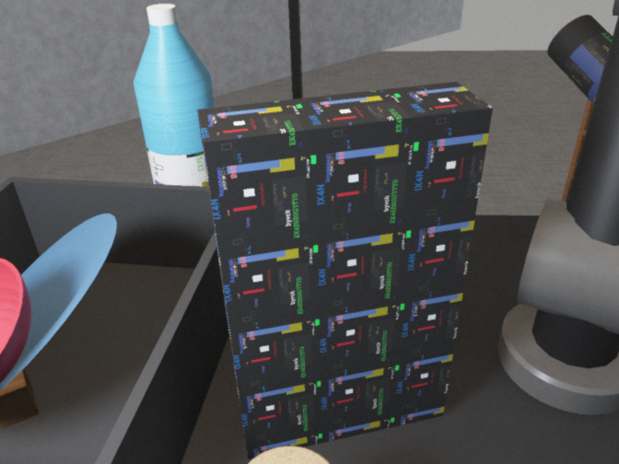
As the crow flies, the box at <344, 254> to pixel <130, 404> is 18.6 cm.
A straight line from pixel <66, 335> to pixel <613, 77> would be 59.7 cm long.
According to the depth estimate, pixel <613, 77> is 45.3 cm from the camera.
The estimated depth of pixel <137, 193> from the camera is 67.5 cm.
